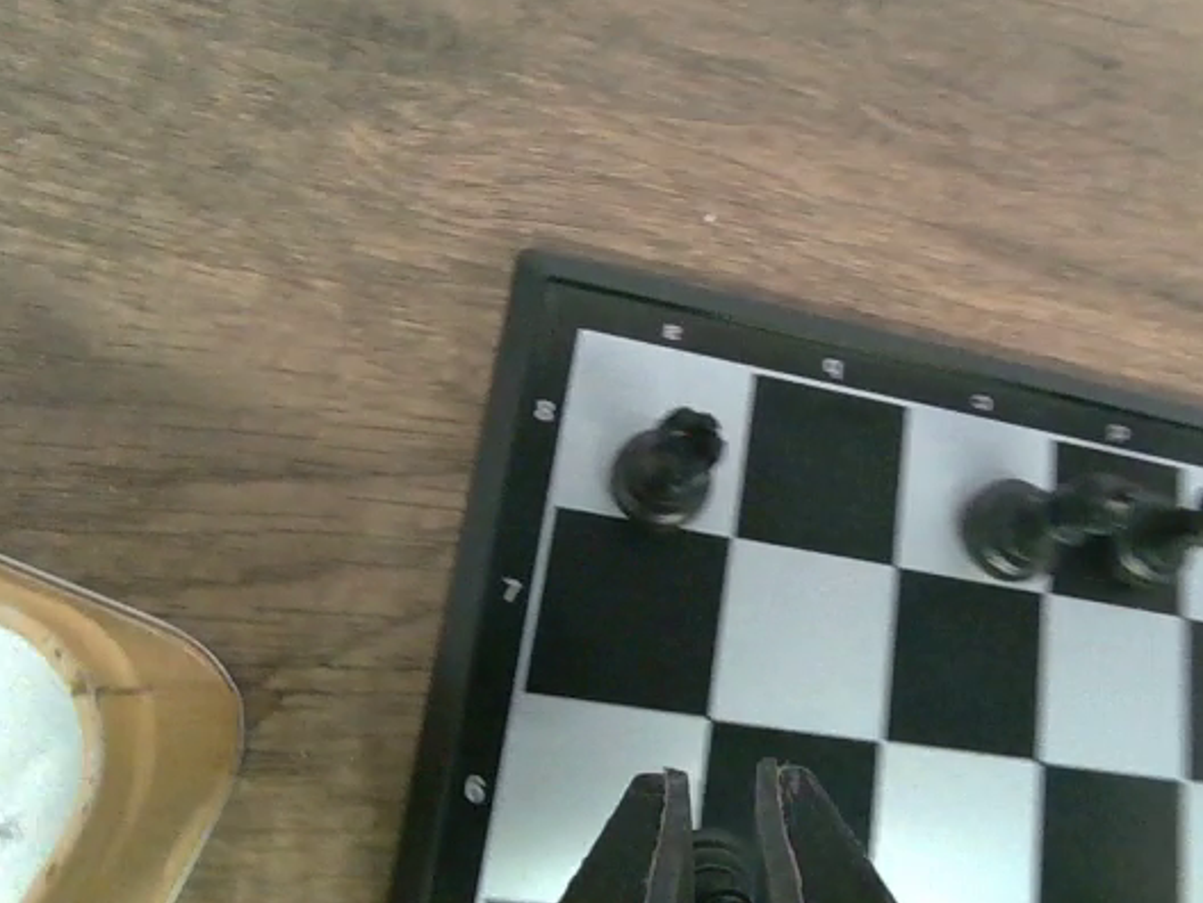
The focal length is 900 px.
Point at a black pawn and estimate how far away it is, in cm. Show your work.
Location: (661, 468)
Edges: (646, 524), (684, 409)
Size in pixels = sqrt((684 - 646)^2 + (524 - 409)^2) = 121 px
Actual size: about 2.1 cm
Depth = focal length * actual size / size in pixels = 900 * 2.1 / 121 = 15.6 cm
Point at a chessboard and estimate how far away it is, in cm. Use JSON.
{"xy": [1149, 806], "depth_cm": 16.7}
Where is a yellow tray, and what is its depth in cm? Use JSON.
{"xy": [156, 703], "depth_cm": 10.7}
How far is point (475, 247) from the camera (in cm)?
17.6
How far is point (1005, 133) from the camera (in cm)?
21.6
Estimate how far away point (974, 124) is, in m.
0.214
